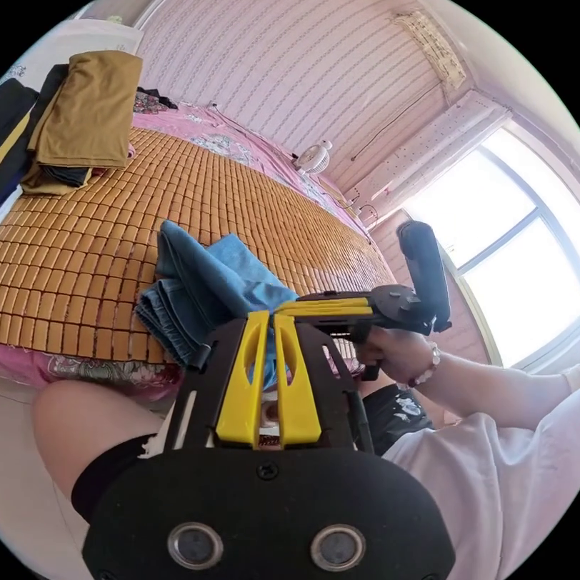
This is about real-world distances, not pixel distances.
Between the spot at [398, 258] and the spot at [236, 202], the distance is 155.4 centimetres.
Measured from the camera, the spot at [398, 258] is 161.4 centimetres away.
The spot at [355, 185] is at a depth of 195.4 centimetres.
